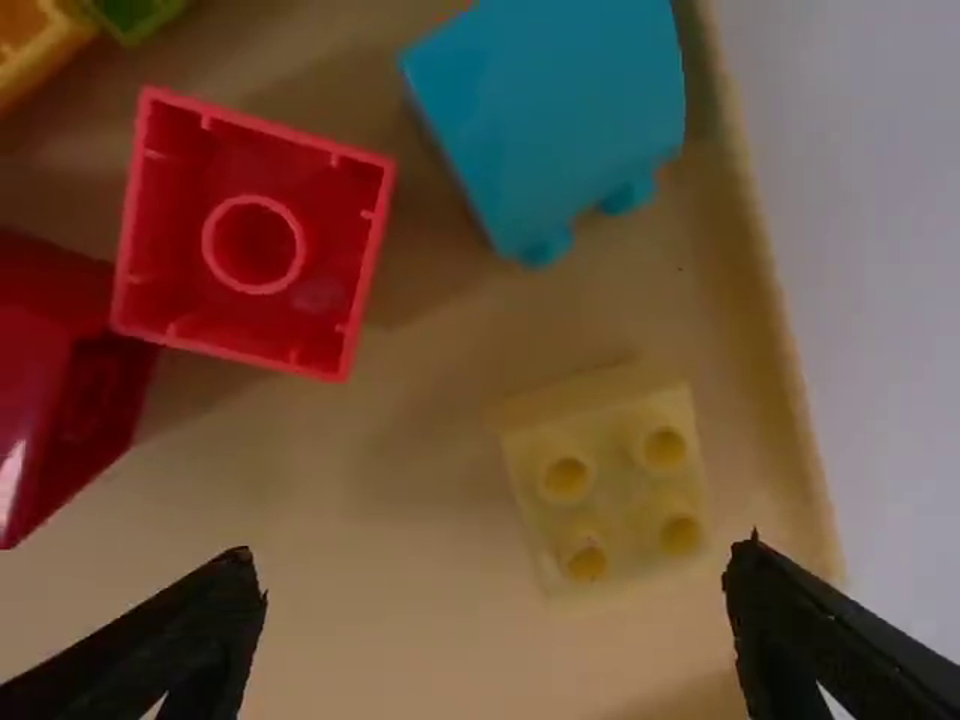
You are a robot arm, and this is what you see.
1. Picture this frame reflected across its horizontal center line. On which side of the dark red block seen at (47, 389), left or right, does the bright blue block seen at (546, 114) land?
Right.
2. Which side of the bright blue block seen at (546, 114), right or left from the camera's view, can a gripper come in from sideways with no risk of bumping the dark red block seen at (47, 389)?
Right.
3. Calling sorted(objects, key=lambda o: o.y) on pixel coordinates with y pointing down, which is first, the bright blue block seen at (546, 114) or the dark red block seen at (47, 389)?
The bright blue block.
